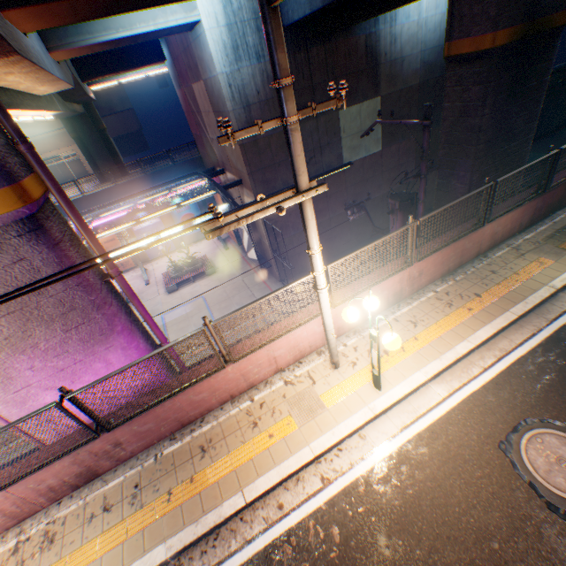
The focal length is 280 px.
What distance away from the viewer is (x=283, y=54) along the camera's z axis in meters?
3.09

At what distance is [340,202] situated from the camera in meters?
19.0

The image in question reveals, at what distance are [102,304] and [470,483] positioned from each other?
7.39 metres

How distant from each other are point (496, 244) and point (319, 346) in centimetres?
630

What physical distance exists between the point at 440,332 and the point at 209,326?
5218 millimetres

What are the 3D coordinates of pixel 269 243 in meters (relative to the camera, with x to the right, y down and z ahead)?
(-0.87, -2.50, 17.98)

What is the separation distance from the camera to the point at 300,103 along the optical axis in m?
14.9

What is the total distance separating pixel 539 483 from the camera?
14.2ft

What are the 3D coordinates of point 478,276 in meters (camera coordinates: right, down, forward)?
(5.31, -0.18, 7.70)

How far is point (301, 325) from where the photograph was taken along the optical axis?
20.3ft

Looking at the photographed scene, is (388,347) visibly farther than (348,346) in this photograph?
No

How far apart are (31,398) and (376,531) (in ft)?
23.3

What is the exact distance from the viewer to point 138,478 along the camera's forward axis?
18.0ft

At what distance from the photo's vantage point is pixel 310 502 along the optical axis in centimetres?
477

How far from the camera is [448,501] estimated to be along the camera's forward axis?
439 cm

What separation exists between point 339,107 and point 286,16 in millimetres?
12808

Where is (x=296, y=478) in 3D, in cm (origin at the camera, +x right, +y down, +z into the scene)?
(25, 350, 508)

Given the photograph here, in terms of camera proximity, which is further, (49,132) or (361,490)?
(49,132)

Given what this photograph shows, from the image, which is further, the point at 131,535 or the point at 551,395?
the point at 551,395

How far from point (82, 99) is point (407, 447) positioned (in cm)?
2737

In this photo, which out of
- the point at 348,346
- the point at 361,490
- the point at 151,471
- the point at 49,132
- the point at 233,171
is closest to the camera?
the point at 361,490

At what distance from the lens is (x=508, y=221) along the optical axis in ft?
26.7

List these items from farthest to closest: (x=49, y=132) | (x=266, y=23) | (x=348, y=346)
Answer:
(x=49, y=132) > (x=348, y=346) > (x=266, y=23)
